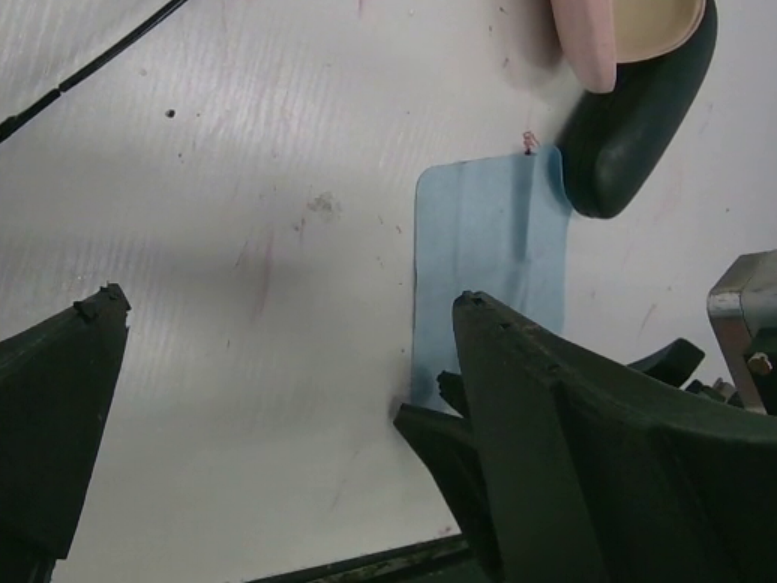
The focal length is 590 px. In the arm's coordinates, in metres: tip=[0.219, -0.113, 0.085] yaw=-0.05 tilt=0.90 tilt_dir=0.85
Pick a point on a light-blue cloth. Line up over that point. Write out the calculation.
Light-blue cloth: at (491, 215)
Where the gripper would land: (172, 250)
Offset right in the image ≈ 0.179 m
Offset up in the image ≈ -0.009 m (measured in the arm's xy plane; from this camera angle, the point appears above the landing spot)
Image right, in the arm's axes = (cos(yaw), sin(yaw)) = (cos(-0.05), sin(-0.05)) = (0.999, -0.050)
Image up, in the arm's axes = (-sin(yaw), cos(yaw)) = (0.050, 0.999)
Move = offset right * image right + offset up * image up = 0.179 * (0.999, -0.050) + (-0.009) * (0.050, 0.999) = (0.178, -0.018) m
New position = tip + move = (0.219, -0.113) + (0.178, -0.018) = (0.397, -0.131) m
Distance to move = sqrt(0.178^2 + (-0.018)^2) = 0.179 m
Already lined up (within 0.02 m)? 0.179 >= 0.02, so no
